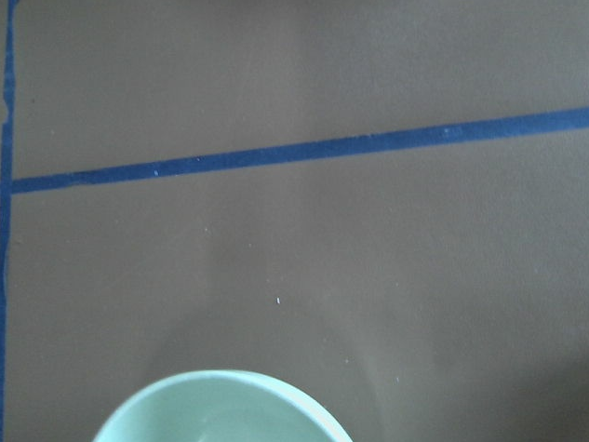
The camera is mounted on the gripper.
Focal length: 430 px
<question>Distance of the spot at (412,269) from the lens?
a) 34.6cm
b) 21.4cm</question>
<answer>b)</answer>
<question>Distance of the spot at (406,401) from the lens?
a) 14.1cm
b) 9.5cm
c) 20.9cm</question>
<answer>c)</answer>
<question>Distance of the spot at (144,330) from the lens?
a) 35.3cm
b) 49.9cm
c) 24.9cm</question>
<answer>c)</answer>
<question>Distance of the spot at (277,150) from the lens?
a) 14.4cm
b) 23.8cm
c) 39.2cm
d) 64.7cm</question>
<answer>b)</answer>
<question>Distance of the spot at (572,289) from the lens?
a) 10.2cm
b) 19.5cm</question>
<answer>b)</answer>
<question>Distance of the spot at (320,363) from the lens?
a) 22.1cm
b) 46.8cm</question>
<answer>a)</answer>
